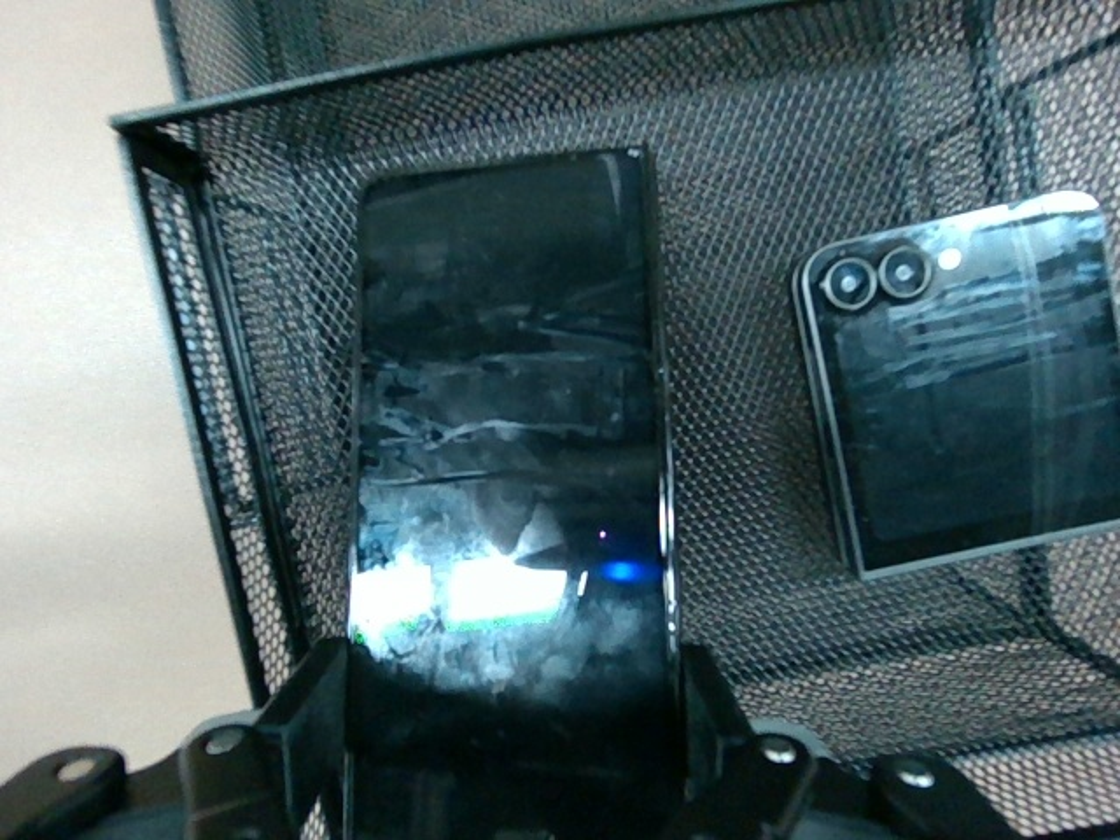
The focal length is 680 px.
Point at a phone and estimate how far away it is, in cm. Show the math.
Pixel: (963, 357)
Edge pixels: (940, 220), (1004, 550)
Size in the image = √((1004 - 940)² + (550 - 220)²) = 336 px
Real size ≈ 8.2 cm
Depth = focal length × real size / size in the image = 680 × 8.2 / 336 = 16.6 cm
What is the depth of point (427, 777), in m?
0.138
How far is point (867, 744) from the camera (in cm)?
19.8
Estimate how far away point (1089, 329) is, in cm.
16.1
